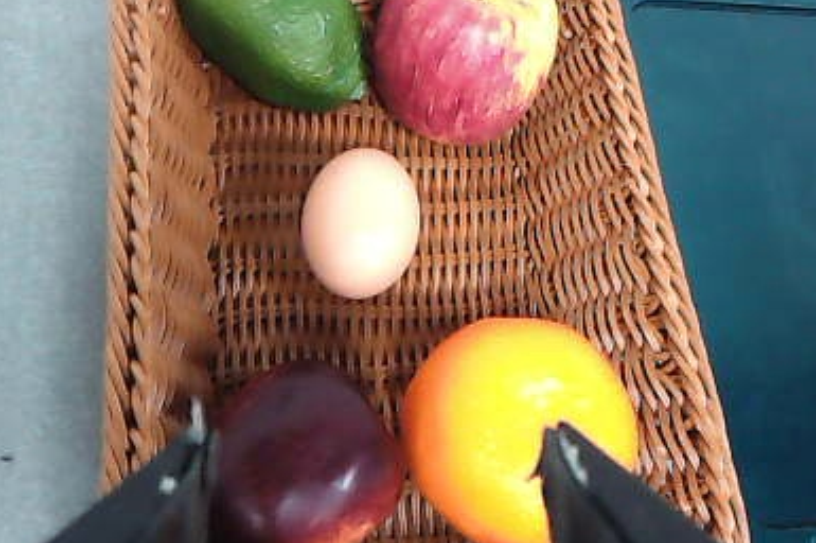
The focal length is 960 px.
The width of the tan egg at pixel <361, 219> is 43mm.
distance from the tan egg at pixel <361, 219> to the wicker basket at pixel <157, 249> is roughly 72mm
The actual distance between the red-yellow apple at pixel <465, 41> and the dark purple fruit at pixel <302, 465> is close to 162mm.
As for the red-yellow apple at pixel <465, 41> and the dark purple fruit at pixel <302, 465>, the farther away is the red-yellow apple.
